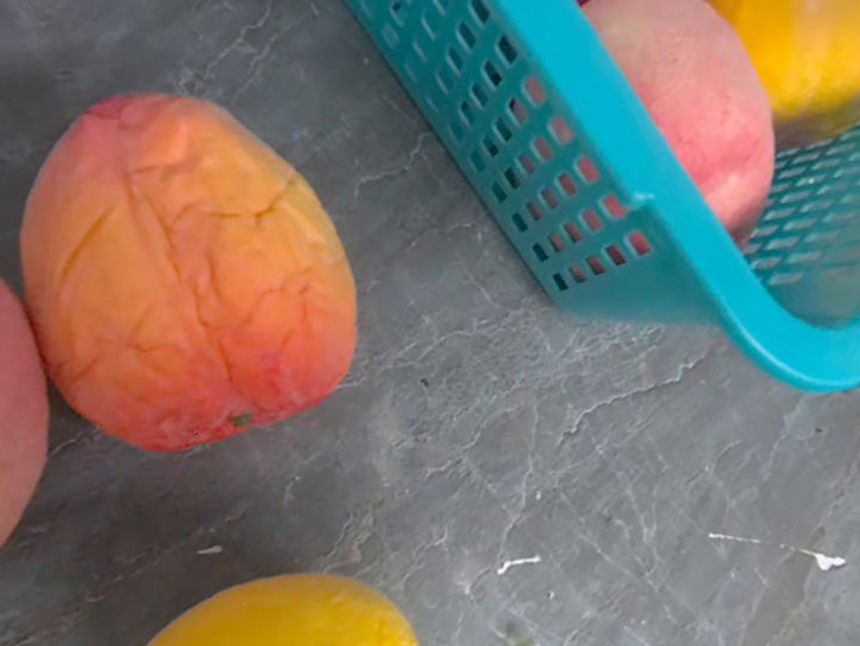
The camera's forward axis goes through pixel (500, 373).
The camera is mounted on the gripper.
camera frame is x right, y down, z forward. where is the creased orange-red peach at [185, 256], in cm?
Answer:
(-6.1, -2.5, 15.6)
